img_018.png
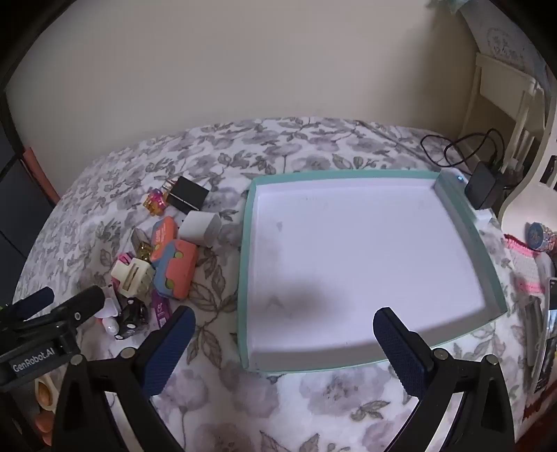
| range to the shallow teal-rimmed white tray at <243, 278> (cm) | 19.8 |
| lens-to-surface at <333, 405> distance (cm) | 14.5 |
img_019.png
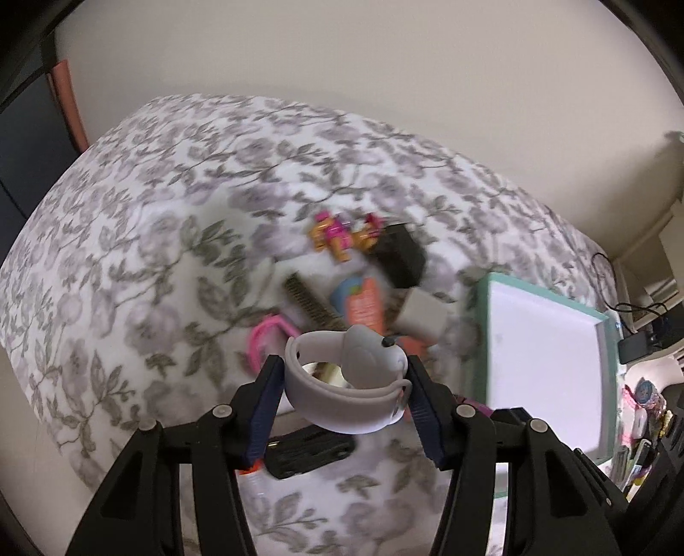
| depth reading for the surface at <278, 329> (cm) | 22.5 |
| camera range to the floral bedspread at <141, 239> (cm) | 24.4 |
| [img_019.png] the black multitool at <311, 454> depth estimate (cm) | 16.1 |
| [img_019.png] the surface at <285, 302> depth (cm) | 23.6 |
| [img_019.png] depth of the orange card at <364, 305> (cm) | 22.3 |
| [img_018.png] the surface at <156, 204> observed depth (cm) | 28.6 |
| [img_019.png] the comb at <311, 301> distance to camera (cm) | 21.7 |
